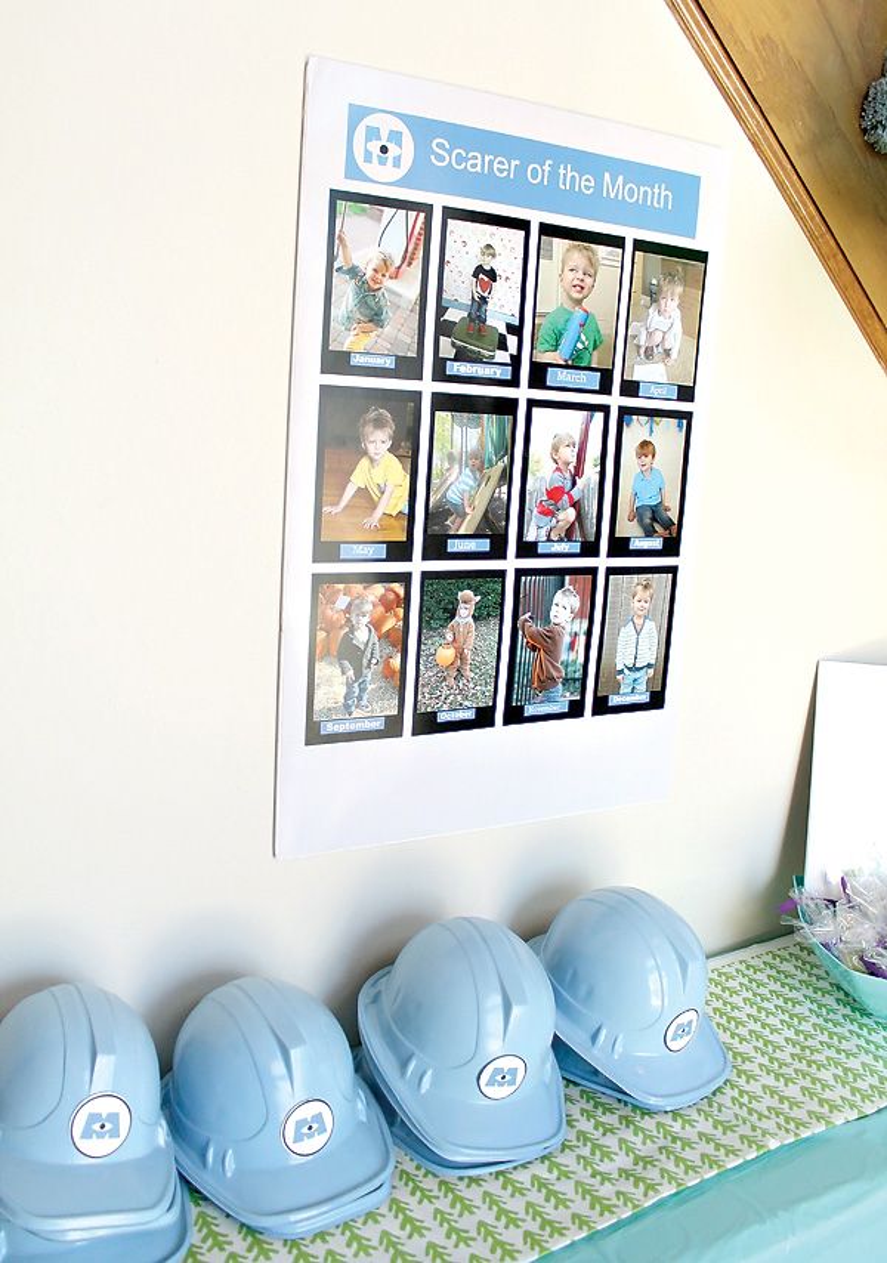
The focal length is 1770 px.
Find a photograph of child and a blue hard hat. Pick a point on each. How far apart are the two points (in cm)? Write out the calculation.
Photograph of child: pixel (376, 286), depth: about 173.9 cm
Blue hard hat: pixel (275, 1111), depth: about 162.3 cm
Difference in the image plane: about 78.5 cm
Depth difference = 173.9 - 162.3 = 11.6 cm
Straight-line distance = sqrt(difference in the image plane^2 + depth difference^2) = sqrt(78.5^2 + 11.6^2) = 79.4 cm
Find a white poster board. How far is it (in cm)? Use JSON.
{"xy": [482, 462], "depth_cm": 183.5}
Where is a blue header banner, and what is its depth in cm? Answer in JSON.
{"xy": [516, 173], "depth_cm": 178.7}
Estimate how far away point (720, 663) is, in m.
2.08
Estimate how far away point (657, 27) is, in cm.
185.2
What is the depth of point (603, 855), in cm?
204.7
